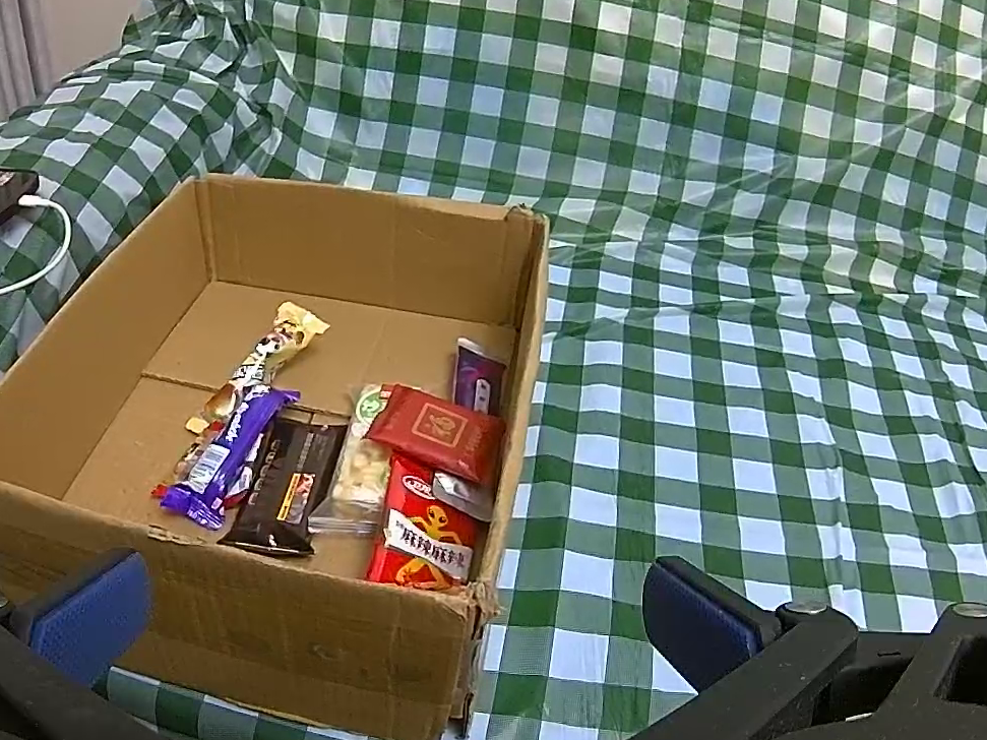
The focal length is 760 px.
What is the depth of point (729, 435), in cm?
53.2
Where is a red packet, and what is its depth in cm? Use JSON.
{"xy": [452, 438], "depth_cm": 44.4}
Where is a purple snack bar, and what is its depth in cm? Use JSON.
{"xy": [198, 498], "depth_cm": 42.6}
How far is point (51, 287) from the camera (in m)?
0.497
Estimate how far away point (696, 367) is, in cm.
59.2
